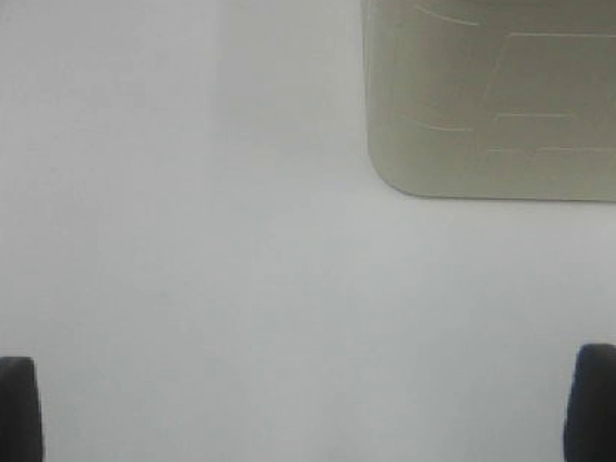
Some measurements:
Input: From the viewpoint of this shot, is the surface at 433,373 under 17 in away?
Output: Yep
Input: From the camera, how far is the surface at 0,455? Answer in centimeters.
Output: 10.5 cm
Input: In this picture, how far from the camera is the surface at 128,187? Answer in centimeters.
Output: 40.7 cm
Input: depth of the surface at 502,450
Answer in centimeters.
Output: 33.3 cm
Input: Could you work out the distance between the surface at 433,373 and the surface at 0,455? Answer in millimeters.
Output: 269 mm
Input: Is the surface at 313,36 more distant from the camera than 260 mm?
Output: Yep
